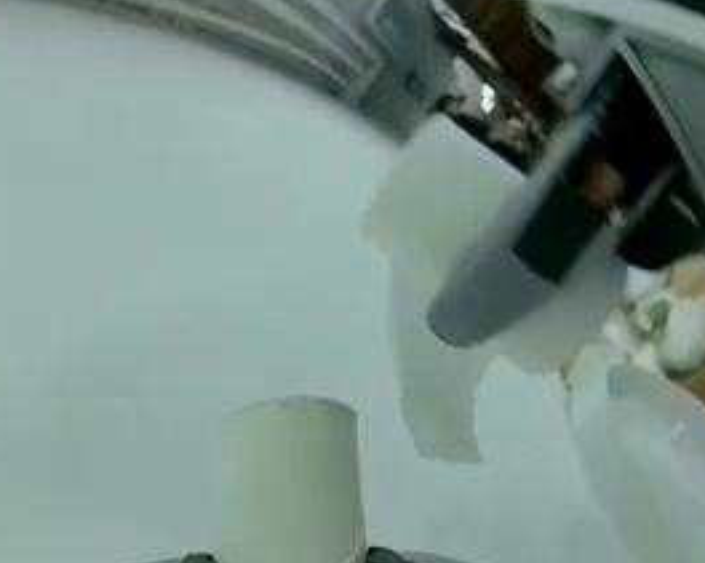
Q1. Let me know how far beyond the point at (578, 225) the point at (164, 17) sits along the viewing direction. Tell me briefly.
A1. Looks like 4.4 feet.

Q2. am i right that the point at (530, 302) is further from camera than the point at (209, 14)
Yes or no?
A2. no

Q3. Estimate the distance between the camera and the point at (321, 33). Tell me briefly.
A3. Estimated at 8.3 feet.

